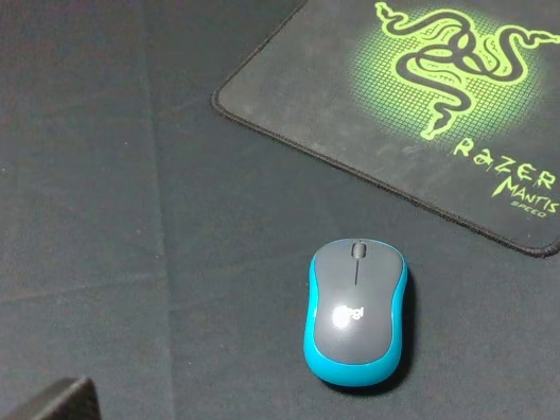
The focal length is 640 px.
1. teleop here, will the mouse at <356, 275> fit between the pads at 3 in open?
yes
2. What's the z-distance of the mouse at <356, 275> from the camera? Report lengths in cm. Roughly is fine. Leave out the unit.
35
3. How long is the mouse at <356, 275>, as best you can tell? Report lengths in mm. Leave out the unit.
86
